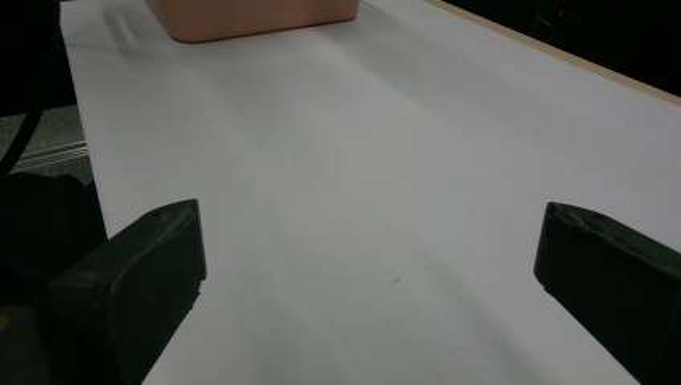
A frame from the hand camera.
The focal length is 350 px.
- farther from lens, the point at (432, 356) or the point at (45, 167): The point at (45, 167).
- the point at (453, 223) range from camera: 22 centimeters.
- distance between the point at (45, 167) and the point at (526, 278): 126 centimeters.
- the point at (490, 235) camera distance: 21 centimeters.
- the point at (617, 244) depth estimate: 7 centimeters.
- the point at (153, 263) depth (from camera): 7 centimeters.
